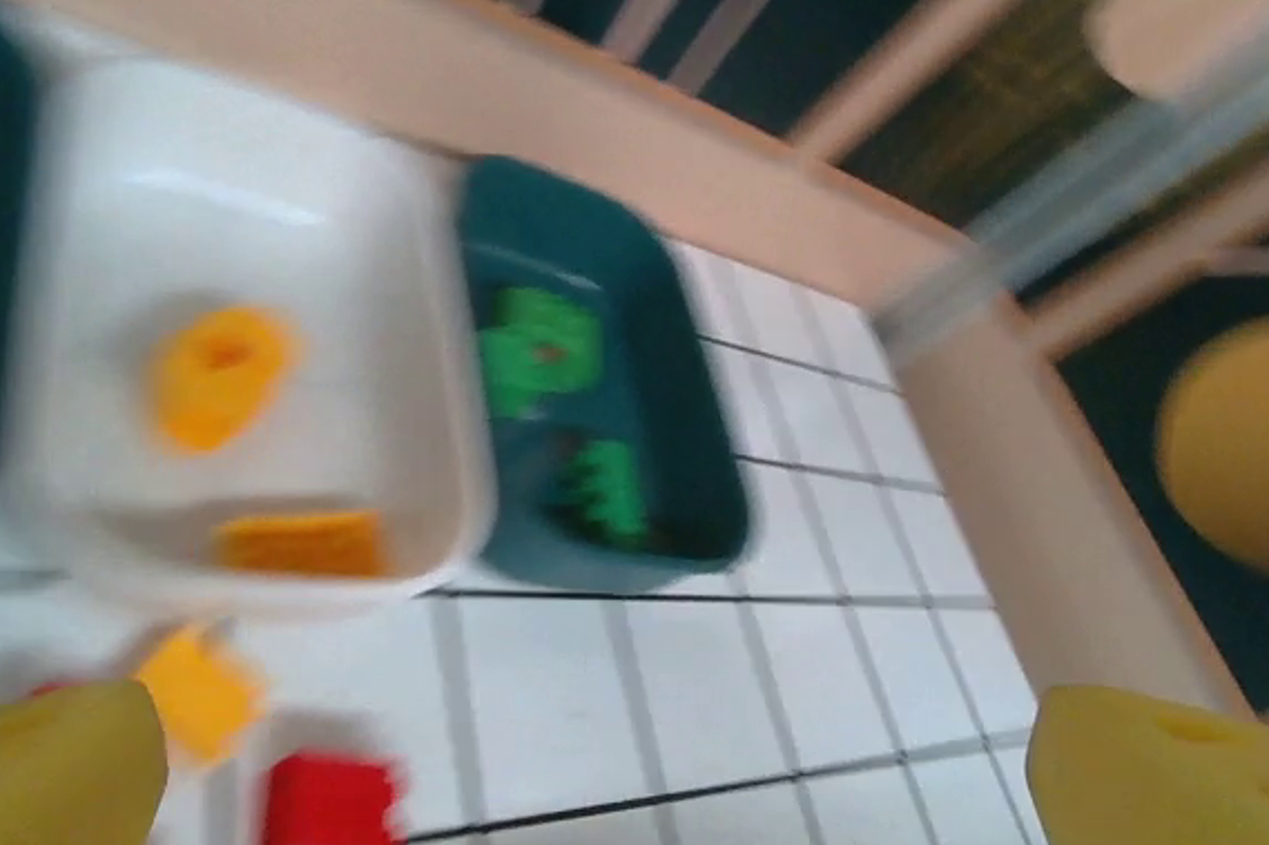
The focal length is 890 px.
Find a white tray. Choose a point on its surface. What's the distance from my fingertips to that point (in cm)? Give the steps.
Where the fingertips would meet: pixel (595, 727), depth: about 9.4 cm
White tray: pixel (192, 190), depth: about 42.5 cm
Ahead = object depth - fingertip depth = 42.5 - 9.4 = 33.1 cm
Right of the fingertips: about -19.0 cm
Down from the fingertips: about -13.9 cm
Straight-line distance = sqrt(ahead^2 + right^2 + down^2) = sqrt(33.1^2 + (-19.0)^2 + (-13.9)^2) = 40.6 cm
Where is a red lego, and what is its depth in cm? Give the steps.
Position in the image: (326, 801)
Edges: (266, 804), (389, 811)
Size in the image = sqrt((389 - 266)^2 + (811 - 804)^2) = 123 px
Actual size: about 4.1 cm
Distance = focal length * actual size / size in the image = 890 * 4.1 / 123 = 29.7 cm
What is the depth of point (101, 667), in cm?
30.2
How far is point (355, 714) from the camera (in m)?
0.347
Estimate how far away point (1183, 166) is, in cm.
68.7
